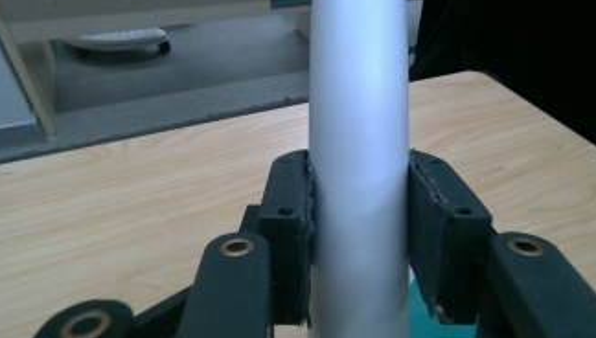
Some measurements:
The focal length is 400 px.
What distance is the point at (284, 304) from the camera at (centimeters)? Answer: 8.0 centimeters
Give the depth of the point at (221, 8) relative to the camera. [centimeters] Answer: 137.0 centimeters
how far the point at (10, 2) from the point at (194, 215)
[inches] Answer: 46.7 inches
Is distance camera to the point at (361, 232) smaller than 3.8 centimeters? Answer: No
